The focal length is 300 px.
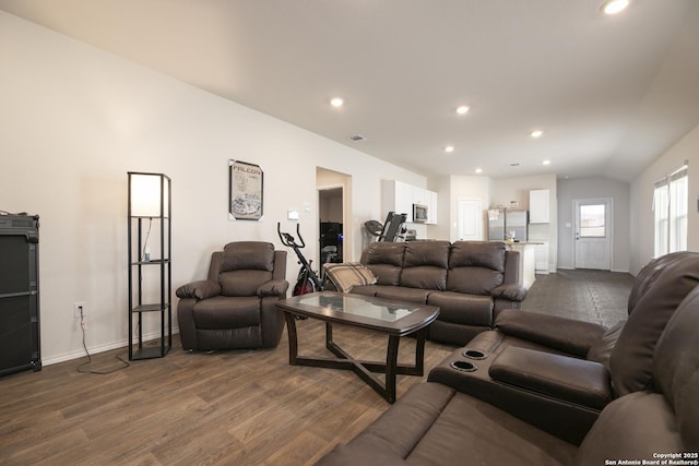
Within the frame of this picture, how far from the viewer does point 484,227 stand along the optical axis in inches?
335

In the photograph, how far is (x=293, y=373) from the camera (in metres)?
2.33

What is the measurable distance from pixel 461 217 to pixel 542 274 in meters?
2.48

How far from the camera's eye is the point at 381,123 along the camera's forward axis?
174 inches

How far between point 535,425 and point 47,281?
3.43 m

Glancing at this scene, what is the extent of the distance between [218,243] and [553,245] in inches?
341

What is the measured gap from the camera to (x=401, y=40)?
8.29 feet

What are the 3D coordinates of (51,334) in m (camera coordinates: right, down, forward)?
(-2.46, 0.84, 2.49)

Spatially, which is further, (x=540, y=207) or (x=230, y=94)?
(x=540, y=207)

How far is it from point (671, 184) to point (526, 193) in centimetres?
352

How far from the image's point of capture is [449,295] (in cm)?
299

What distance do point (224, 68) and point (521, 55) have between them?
2801mm

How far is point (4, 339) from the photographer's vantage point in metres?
2.17

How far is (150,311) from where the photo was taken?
283 cm

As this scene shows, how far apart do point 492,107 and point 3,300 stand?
507cm

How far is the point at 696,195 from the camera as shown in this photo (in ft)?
12.5

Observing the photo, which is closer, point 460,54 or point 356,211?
point 460,54

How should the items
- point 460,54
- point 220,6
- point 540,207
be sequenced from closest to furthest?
point 220,6 → point 460,54 → point 540,207

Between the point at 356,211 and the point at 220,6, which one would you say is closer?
the point at 220,6

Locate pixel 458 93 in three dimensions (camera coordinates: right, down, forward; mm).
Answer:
(1250, -1607, 3467)

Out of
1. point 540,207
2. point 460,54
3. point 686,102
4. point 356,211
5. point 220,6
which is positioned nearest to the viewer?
point 220,6

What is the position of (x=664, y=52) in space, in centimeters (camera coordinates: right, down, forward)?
(275, -157, 263)

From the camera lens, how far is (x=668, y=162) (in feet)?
16.0
